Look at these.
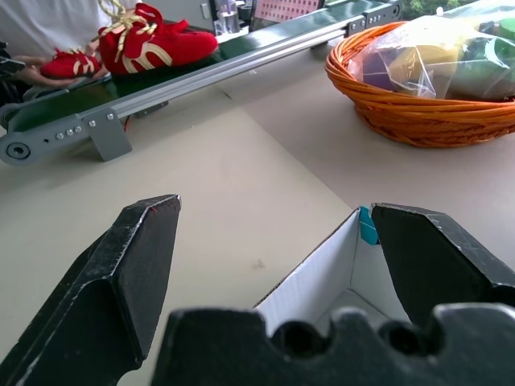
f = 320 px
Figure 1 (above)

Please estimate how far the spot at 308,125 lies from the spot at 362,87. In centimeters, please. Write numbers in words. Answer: Eleven centimetres
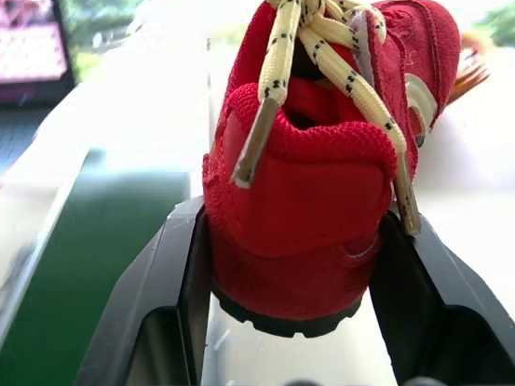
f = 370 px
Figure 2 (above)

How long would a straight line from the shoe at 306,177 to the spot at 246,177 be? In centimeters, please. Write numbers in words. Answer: One centimetre
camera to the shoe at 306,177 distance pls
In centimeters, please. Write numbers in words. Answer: Six centimetres
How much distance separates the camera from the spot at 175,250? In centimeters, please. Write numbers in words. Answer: Seven centimetres
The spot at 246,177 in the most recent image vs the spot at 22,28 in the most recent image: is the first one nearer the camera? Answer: Yes
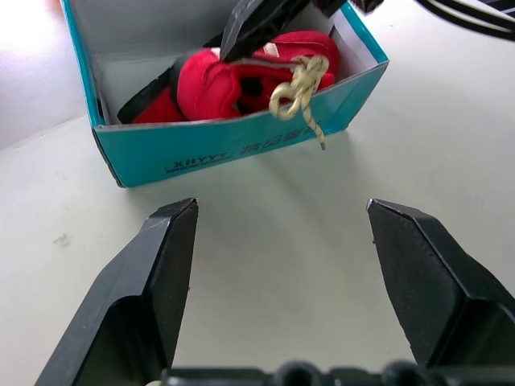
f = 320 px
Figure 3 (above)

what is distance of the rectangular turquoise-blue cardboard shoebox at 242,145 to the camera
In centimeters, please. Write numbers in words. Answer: Twenty-four centimetres
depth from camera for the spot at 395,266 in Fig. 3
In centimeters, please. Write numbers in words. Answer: Nine centimetres
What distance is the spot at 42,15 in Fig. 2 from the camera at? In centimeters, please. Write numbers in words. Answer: Forty-seven centimetres
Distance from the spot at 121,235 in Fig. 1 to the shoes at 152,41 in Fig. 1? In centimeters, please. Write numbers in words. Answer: Forty-one centimetres
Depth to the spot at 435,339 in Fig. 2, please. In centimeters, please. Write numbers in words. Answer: Seven centimetres
